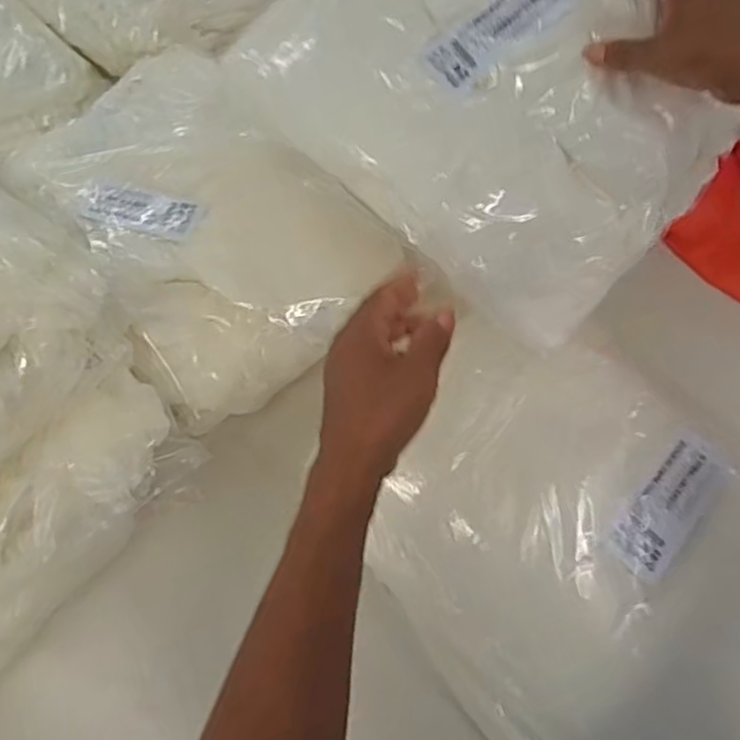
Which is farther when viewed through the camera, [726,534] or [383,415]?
[726,534]

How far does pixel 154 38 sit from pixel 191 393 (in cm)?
41.8

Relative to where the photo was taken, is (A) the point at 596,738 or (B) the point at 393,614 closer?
(A) the point at 596,738

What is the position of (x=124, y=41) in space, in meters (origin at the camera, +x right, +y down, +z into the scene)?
(-0.273, -0.368, 0.691)

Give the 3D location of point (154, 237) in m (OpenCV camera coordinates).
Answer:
(-0.201, -0.124, 0.591)

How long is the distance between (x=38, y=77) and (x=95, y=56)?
7.5cm

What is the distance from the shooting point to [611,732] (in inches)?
18.42

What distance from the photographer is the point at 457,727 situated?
524 millimetres

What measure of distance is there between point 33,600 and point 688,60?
0.614 m

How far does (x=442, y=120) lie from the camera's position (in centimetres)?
50.3

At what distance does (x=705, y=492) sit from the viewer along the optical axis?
51.0cm

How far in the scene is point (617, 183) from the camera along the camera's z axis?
50.3 centimetres

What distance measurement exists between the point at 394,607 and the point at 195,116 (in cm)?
51.3

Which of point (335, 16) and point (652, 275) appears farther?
point (652, 275)

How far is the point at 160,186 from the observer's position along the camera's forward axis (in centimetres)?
62.0

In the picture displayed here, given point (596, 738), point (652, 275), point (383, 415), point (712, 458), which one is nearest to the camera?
point (383, 415)

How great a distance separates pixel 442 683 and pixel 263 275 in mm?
370

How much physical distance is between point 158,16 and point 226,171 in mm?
231

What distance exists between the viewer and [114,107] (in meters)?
0.675

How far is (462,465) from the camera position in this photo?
51.8 centimetres

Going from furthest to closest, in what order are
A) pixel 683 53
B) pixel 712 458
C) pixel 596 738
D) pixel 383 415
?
pixel 712 458
pixel 596 738
pixel 683 53
pixel 383 415

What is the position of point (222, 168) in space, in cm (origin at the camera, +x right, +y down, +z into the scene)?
(-14.7, -20.2, 62.6)

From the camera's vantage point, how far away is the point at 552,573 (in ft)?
1.598
